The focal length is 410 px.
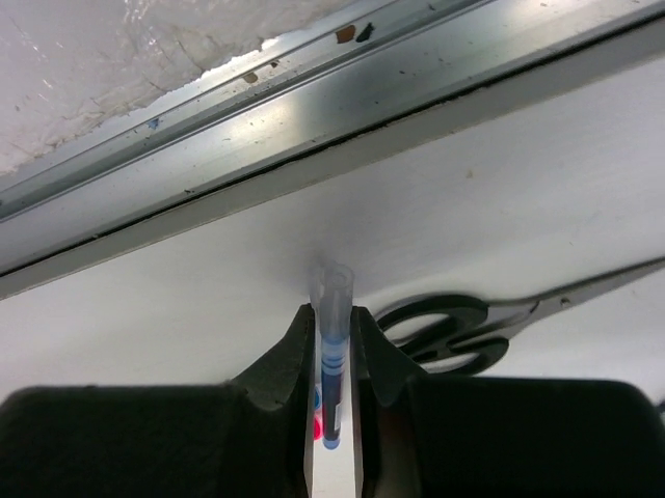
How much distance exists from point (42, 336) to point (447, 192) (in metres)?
0.18

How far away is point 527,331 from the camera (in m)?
0.17

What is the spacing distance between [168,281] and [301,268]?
0.05 metres

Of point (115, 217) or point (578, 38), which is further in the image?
point (115, 217)

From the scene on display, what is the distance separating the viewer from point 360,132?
0.416 ft

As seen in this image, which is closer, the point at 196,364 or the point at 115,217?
the point at 115,217

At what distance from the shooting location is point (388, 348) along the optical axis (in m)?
0.10

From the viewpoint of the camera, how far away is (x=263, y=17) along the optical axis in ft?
0.28

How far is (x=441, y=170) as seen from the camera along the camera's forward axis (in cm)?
11.7

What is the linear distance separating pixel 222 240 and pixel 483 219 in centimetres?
8.5

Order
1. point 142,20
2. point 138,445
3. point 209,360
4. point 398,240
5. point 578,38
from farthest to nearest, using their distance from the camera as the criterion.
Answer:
1. point 209,360
2. point 398,240
3. point 578,38
4. point 142,20
5. point 138,445

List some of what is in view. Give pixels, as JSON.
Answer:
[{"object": "clear-capped blue pen", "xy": [333, 354]}]

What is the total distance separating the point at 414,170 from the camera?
4.60 inches

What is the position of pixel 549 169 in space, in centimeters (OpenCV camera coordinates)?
(6.0, -2.3, 11.5)

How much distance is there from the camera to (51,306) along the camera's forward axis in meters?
0.17

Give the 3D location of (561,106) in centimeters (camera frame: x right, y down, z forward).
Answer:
(5.7, -3.7, 10.2)

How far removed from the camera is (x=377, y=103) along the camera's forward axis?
0.12 m

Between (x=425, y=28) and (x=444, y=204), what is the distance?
1.93 inches
